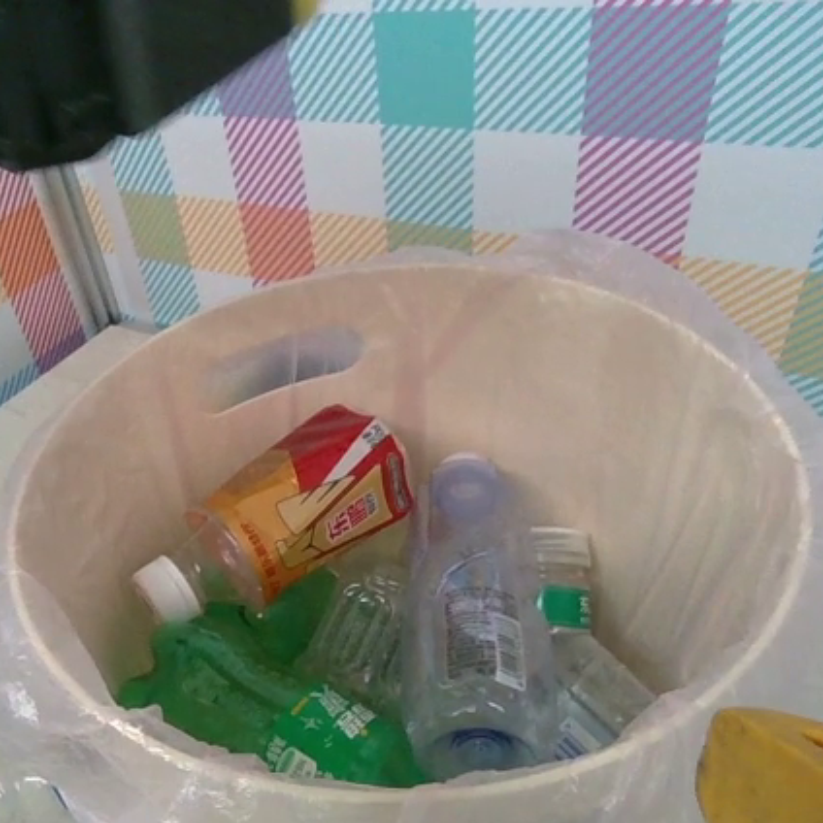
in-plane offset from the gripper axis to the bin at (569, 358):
Right: 4.5 inches and down: 1.3 inches.
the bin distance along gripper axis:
10.3 inches.
